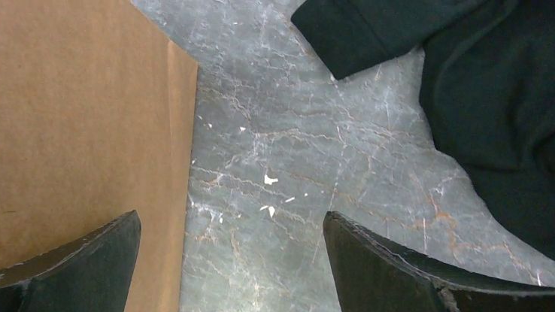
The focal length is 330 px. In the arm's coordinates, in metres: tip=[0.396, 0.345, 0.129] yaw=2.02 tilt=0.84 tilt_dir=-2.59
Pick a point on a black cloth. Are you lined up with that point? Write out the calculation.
Black cloth: at (485, 37)
Where the gripper would land if lowered vertically: (250, 194)
Offset right in the picture: about 0.146 m
Offset up in the picture: about 0.101 m
Picture right, in the arm's axes = (cos(yaw), sin(yaw)) = (cos(2.02), sin(2.02)) = (-0.434, 0.901)
Picture up, in the arm's axes = (-sin(yaw), cos(yaw)) = (-0.901, -0.434)
Move = offset right * picture right + offset up * picture up = 0.146 * (-0.434, 0.901) + 0.101 * (-0.901, -0.434) = (-0.154, 0.088) m
Target = tip + move = (0.396, 0.345) + (-0.154, 0.088) = (0.242, 0.433) m
Length of the move = sqrt((-0.154)^2 + 0.088^2) = 0.177 m
Lined up (within 0.02 m)? 0.177 >= 0.02, so no
